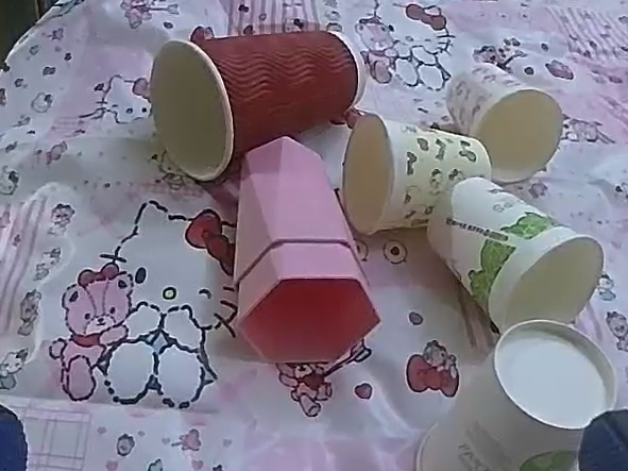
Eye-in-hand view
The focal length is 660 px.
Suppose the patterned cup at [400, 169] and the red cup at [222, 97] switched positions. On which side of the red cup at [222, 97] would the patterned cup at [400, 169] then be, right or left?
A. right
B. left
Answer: B.
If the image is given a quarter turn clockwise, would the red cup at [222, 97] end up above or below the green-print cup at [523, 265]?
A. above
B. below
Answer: A.
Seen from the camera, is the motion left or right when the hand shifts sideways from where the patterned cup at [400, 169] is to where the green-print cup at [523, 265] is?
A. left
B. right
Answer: B.
